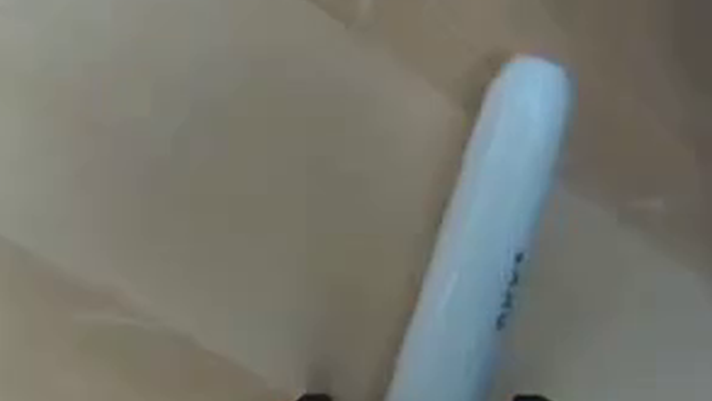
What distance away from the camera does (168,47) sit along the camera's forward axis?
0.097m

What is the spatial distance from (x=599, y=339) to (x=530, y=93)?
0.127 ft

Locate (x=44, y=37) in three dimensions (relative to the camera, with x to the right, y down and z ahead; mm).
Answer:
(-37, -19, 95)

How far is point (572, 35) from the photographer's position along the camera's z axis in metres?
0.103

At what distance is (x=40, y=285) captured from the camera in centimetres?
10.1

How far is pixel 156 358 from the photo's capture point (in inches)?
4.16

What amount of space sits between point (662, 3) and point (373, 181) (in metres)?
0.043

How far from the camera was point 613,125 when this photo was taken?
106 millimetres

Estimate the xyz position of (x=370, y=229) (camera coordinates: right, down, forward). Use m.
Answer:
(0.002, 0.004, 0.105)

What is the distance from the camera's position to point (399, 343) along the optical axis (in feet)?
0.360

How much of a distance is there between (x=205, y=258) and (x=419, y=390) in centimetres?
3.3

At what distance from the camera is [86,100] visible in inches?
3.82

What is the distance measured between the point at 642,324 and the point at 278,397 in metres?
0.054

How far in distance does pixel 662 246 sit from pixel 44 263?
0.276 ft

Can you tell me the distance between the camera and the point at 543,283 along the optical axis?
0.362ft

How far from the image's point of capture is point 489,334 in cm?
10.4

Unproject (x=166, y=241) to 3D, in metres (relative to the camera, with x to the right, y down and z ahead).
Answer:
(-0.025, 0.006, 0.102)

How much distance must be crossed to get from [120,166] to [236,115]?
1.6 cm
